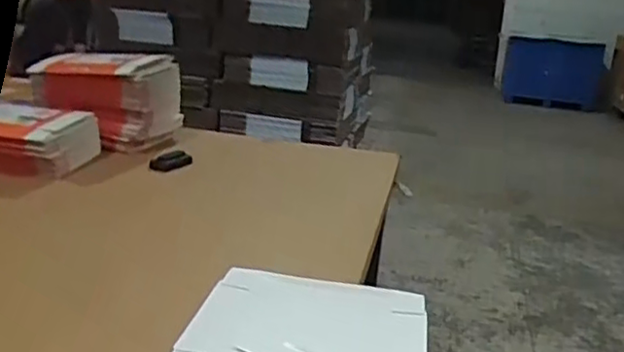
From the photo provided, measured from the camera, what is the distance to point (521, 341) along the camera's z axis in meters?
2.107

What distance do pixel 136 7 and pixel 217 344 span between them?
6.024 ft

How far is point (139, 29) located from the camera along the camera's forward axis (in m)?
2.357

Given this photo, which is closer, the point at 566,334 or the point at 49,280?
the point at 49,280

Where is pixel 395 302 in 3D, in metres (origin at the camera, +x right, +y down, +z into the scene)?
(0.111, 0.170, 0.884)

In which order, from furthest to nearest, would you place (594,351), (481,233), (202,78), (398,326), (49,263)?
(481,233), (202,78), (594,351), (49,263), (398,326)

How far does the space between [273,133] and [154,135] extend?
39.99 inches

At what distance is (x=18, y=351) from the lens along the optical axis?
1.207 m

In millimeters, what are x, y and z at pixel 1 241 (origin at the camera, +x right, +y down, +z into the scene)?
(-544, 115, 1157)

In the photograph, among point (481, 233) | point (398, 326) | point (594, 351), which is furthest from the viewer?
point (481, 233)

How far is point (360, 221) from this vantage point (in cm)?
161.3

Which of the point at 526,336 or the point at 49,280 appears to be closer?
the point at 49,280

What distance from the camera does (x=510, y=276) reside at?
254.3cm

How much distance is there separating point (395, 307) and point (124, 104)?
80.3cm

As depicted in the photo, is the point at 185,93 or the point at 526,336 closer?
the point at 526,336

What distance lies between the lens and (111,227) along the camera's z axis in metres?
1.291

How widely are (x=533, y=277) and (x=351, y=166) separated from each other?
4.391 feet

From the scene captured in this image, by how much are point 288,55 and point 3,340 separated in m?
1.458

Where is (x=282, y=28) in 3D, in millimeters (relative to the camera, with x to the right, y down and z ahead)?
(-104, -518, 2322)

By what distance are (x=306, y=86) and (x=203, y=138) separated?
2.931 ft

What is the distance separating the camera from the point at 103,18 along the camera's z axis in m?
2.370

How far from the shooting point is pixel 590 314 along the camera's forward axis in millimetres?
2330

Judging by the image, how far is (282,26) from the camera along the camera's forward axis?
2309mm
